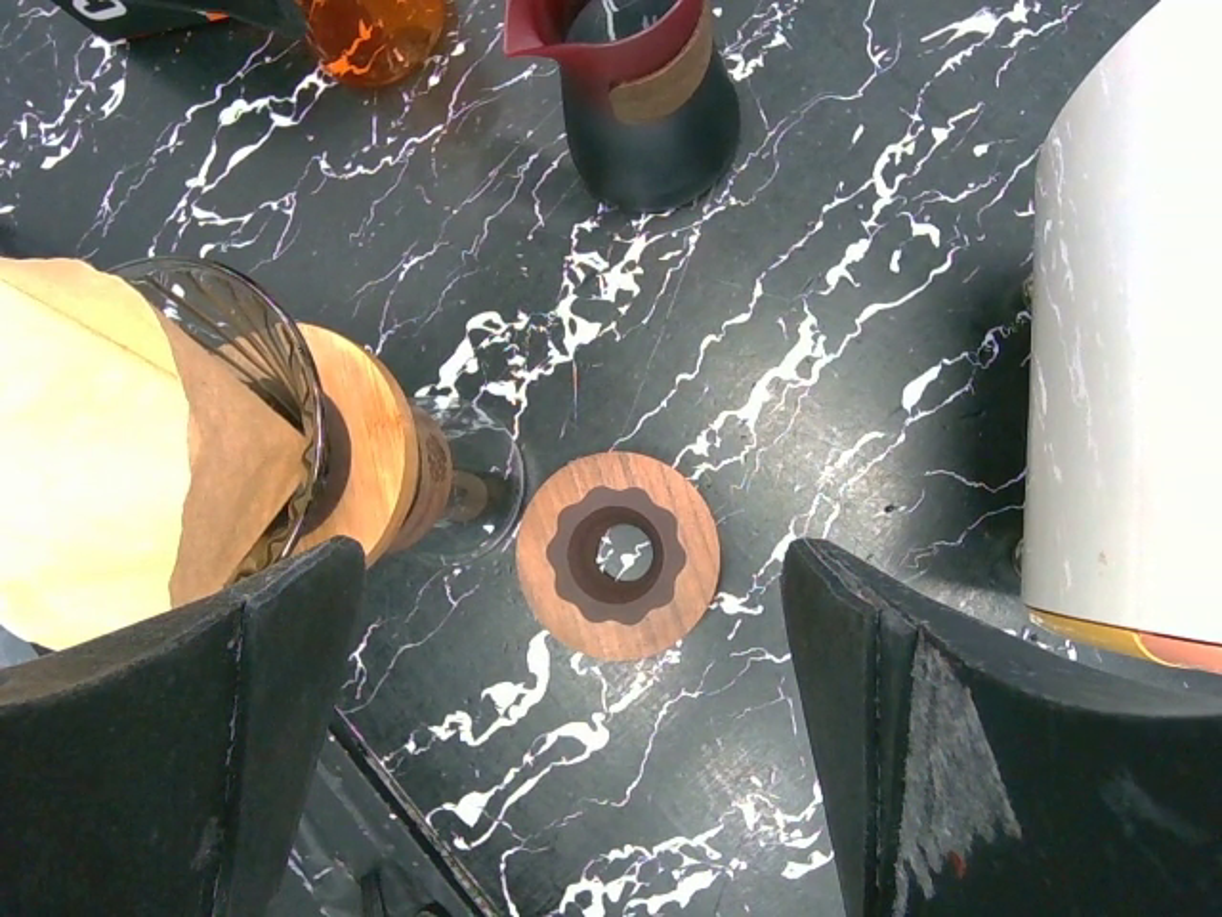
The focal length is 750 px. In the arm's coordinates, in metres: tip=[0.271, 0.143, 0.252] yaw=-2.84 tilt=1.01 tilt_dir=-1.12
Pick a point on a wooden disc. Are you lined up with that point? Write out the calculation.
Wooden disc: pixel (615, 553)
Spot straight below the gripper: (682, 552)
Offset right in the picture ≈ -0.037 m
Offset up in the picture ≈ -0.001 m
Picture right, in the arm's axes = (cos(yaw), sin(yaw)) = (cos(-2.84), sin(-2.84)) = (-0.955, -0.297)
Picture up, in the arm's axes = (-sin(yaw), cos(yaw)) = (0.297, -0.955)
Move = offset right × picture right + offset up × picture up = -0.037 × (-0.955, -0.297) + (-0.001) × (0.297, -0.955) = (0.035, 0.012) m
Target = tip + move = (0.271, 0.143) + (0.035, 0.012) = (0.306, 0.155) m
Distance to move = √(0.035² + 0.012²) = 0.037 m
Lined up (within 0.02 m)? 0.037 ≥ 0.02, so no
